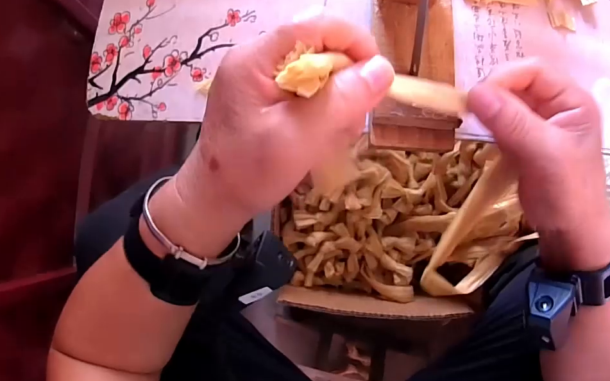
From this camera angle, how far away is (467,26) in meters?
0.276

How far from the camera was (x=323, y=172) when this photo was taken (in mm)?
200

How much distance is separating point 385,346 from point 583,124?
2.167 ft

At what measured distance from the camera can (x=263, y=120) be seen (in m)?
0.163

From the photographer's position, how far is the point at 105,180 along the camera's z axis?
0.464 m

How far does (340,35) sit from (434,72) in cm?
11.6

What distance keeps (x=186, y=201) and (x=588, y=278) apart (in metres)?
0.255

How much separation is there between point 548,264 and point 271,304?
59.6 centimetres

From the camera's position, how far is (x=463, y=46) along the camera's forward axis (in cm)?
27.8

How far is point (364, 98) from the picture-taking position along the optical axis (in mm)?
168

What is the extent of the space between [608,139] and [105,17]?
0.459 m

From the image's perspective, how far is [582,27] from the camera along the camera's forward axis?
0.276 meters

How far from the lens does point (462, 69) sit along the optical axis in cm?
27.8

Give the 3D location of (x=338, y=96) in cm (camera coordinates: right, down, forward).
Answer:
(1.4, -4.0, 16.3)

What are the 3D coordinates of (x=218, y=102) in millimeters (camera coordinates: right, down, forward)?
(-39, -40, 174)

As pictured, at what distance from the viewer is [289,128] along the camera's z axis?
6.31 inches

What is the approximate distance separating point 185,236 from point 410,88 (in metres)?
0.140

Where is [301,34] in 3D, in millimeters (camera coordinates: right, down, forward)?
(-2, -68, 162)
